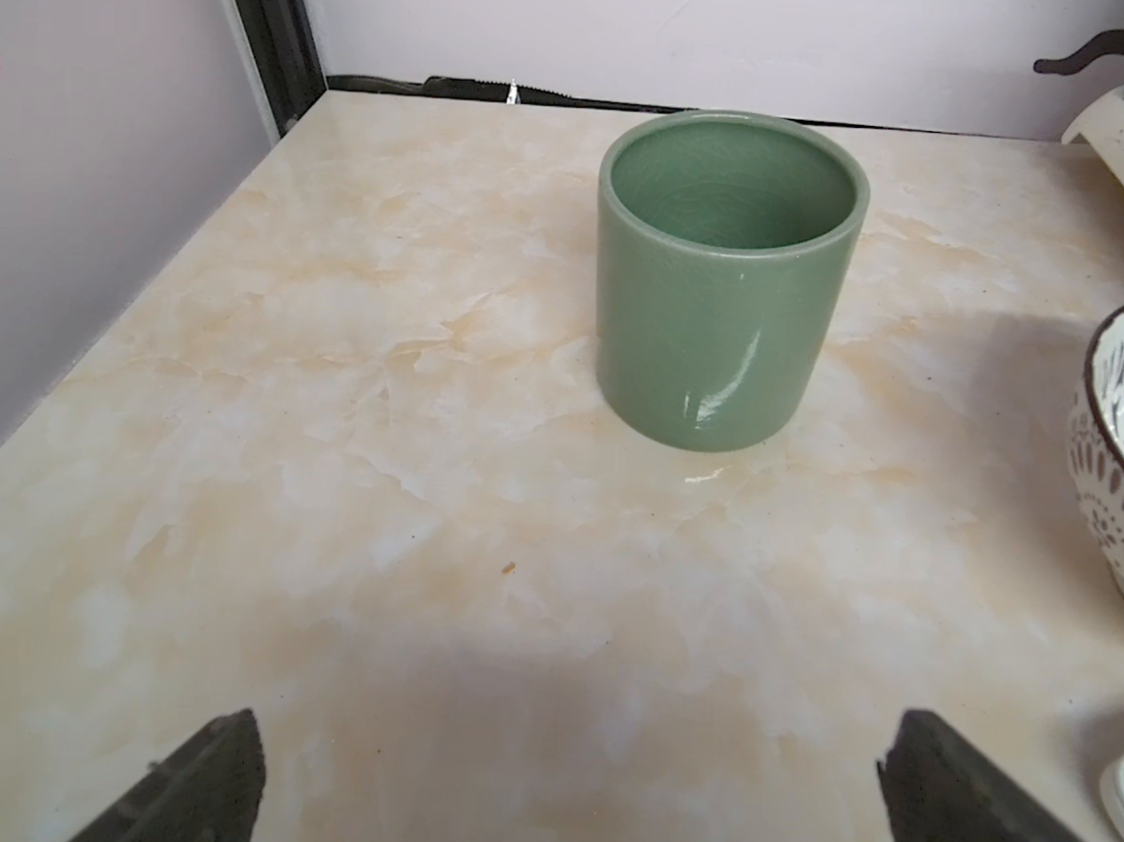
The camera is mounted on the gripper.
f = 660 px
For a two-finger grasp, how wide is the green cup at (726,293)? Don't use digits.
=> Seven centimetres.
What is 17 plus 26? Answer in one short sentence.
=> 17 plus 26 is 43.
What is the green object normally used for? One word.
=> Drinking
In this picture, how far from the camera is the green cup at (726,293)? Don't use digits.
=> Eighteen centimetres.
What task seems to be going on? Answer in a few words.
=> Reaching for a cup
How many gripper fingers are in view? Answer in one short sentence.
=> There are two gripper fingers in view.
